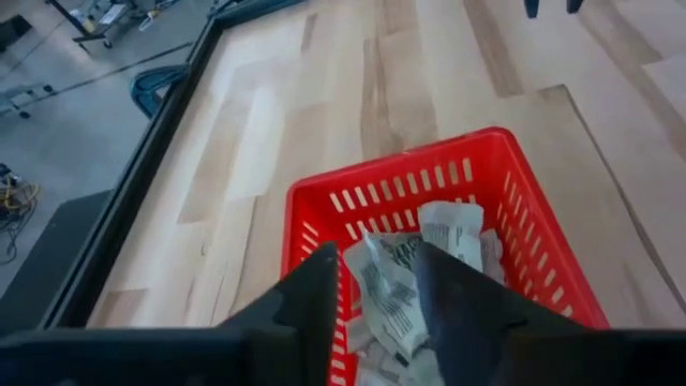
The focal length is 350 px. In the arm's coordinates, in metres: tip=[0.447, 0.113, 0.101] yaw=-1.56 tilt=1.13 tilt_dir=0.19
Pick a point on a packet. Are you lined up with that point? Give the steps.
Packet: at (388, 295)
Going straight down, the gripper lands at: (416, 325)
Error right in the picture ≈ -0.010 m
Error up in the picture ≈ 0.014 m
Picture right, in the arm's axes = (cos(yaw), sin(yaw)) = (cos(-1.56), sin(-1.56)) = (0.011, -1.000)
Picture up, in the arm's axes = (-sin(yaw), cos(yaw)) = (1.000, 0.011)
Move = error right × picture right + error up × picture up = -0.010 × (0.011, -1.000) + 0.014 × (1.000, 0.011) = (0.014, 0.010) m
Target = tip + move = (0.447, 0.113) + (0.014, 0.010) = (0.461, 0.123) m
Length of the move = √(0.014² + 0.010²) = 0.017 m
Lined up (within 0.02 m)? 0.017 < 0.02, so yes
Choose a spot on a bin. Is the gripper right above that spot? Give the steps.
Bin: at (536, 224)
Going straight down, the gripper lands at: (416, 325)
Error right in the picture ≈ 0.055 m
Error up in the picture ≈ 0.022 m
Picture right, in the arm's axes = (cos(yaw), sin(yaw)) = (cos(-1.56), sin(-1.56)) = (0.011, -1.000)
Picture up, in the arm's axes = (-sin(yaw), cos(yaw)) = (1.000, 0.011)
Move = error right × picture right + error up × picture up = 0.055 × (0.011, -1.000) + 0.022 × (1.000, 0.011) = (0.023, -0.055) m
Target = tip + move = (0.447, 0.113) + (0.023, -0.055) = (0.470, 0.058) m
Length of the move = √(0.023² + (-0.055)²) = 0.060 m
Lined up (within 0.02 m)? 0.060 ≥ 0.02, so no
